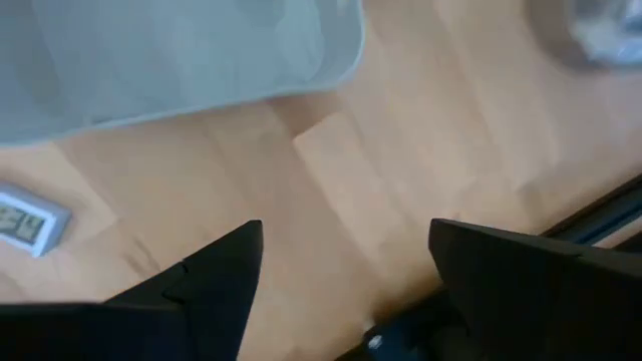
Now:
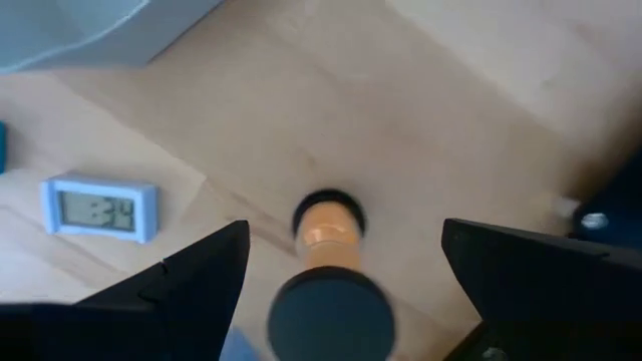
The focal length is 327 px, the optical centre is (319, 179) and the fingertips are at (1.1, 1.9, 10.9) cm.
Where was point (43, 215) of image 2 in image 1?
out of view
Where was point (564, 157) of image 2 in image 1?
[376, 292]
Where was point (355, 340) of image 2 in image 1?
out of view
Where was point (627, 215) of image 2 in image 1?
[394, 342]
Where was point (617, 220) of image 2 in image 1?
[387, 345]
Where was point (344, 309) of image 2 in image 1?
out of view
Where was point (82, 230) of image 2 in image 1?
out of view
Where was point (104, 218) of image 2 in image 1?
[8, 224]
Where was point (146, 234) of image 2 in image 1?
[44, 250]
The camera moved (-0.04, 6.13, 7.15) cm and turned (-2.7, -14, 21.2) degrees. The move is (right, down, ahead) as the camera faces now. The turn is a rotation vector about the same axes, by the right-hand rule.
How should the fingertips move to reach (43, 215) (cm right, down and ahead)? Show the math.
In image 1: out of view, so can't triangulate
Depth ≈ 21.4 cm
Right of the camera ≈ -18.3 cm
Down from the camera ≈ 2.4 cm
From the fingertips = (right, down, depth) − fingertips = (-18.3, 2.4, 21.4) − (1.1, 1.9, 10.9) = (-19.4, 0.5, 10.5) cm
Between the fingers? no
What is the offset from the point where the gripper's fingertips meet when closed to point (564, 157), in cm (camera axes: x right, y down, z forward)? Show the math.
In image 1: (376, 292)
Lens distortion: small
With the camera's turn undone = (376, 292) rotated by (2.7, 14, -21.2) degrees = (499, 239)
Parallax in y = 239 − 157 = 82 px
Pixels from centre = 239 − 179 = 60 px
Depth = (focal length × move down − pixels from centre × move ahead) / parallax = (327 × 6.13 − 60 × 7.15) / 82 = (2004.51 − 429) / 82 = 1575.51 / 82 = 19.2 cm
Right of the camera ≈ 14.6 cm
Down from the camera ≈ -1.3 cm
From the fingertips = (right, down, depth) − fingertips = (14.6, -1.3, 19.2) − (1.1, 1.9, 10.9) = (13.5, -3.2, 8.3) cm
Between the fingers? no
